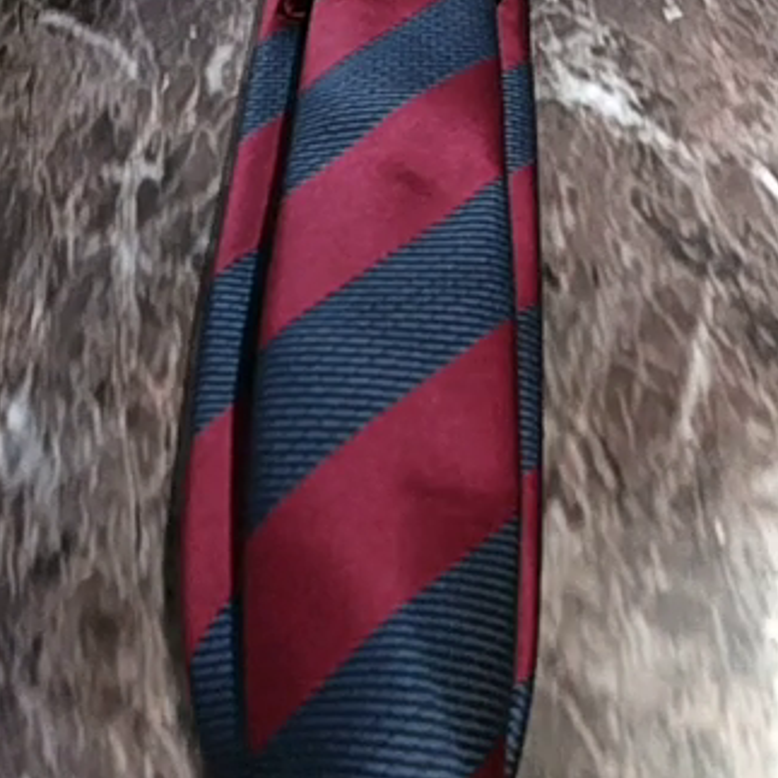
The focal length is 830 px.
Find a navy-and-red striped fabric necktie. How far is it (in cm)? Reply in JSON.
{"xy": [360, 499], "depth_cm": 10.5}
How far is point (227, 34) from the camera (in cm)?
16.5
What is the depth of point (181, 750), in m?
0.10
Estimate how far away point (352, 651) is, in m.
0.10
